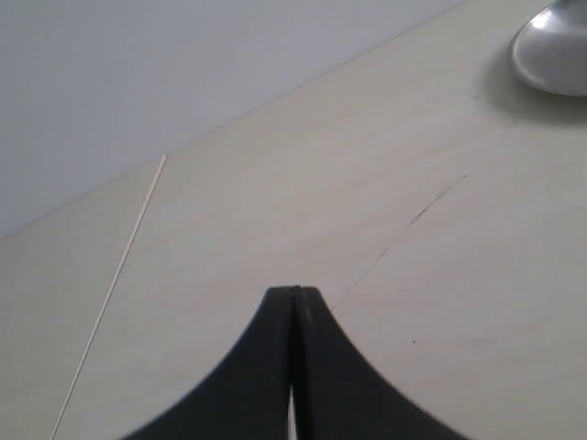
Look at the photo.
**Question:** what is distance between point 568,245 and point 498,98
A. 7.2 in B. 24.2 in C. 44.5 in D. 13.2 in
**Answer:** A.

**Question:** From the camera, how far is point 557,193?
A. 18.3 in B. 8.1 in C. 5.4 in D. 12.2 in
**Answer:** D.

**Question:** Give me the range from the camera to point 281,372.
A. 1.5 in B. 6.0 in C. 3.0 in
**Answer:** C.

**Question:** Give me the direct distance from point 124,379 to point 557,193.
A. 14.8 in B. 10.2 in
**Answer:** A.

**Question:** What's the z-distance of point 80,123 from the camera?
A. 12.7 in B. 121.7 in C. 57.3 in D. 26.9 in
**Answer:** D.

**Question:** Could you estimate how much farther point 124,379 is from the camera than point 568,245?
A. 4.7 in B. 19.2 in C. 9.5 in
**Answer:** A.

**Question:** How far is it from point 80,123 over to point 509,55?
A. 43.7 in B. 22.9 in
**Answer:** B.

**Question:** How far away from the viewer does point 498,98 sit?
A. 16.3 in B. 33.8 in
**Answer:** A.

